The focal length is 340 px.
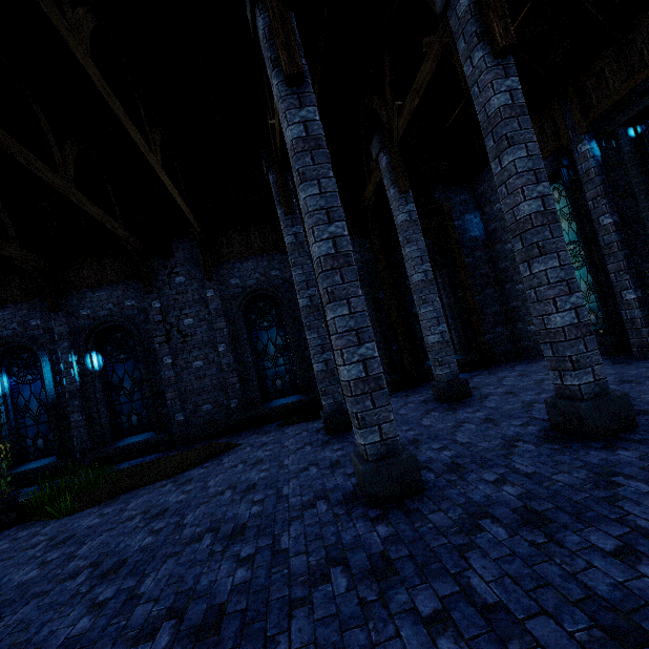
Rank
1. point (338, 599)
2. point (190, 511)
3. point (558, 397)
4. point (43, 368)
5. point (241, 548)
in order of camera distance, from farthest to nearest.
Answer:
1. point (43, 368)
2. point (190, 511)
3. point (558, 397)
4. point (241, 548)
5. point (338, 599)

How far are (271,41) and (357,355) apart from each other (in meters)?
4.38

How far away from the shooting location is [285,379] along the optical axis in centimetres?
1208

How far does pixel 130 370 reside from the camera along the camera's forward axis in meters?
11.6

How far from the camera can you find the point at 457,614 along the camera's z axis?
228 cm

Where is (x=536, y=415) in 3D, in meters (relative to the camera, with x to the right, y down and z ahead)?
(3.75, 1.62, 5.95)

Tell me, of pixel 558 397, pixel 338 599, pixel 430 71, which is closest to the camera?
pixel 338 599

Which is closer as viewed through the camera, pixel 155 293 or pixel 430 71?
pixel 430 71

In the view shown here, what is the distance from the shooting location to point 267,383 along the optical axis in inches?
473

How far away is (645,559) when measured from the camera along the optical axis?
2374 millimetres

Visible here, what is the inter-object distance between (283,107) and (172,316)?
8.78m

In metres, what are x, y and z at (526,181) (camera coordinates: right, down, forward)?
(2.85, -2.01, 4.78)

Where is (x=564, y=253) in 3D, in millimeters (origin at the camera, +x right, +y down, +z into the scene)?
(3358, -982, 4729)

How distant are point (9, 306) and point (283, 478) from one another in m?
11.4

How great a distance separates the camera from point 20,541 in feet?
18.9

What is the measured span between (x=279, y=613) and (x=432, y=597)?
121 centimetres

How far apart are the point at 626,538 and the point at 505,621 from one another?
4.26 feet

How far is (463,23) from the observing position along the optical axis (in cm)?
516

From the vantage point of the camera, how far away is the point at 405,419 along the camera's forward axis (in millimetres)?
7791

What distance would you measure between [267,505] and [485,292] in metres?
11.3

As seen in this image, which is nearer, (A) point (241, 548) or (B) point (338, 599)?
(B) point (338, 599)

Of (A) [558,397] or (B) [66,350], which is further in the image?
(B) [66,350]

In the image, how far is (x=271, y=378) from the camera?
12037mm
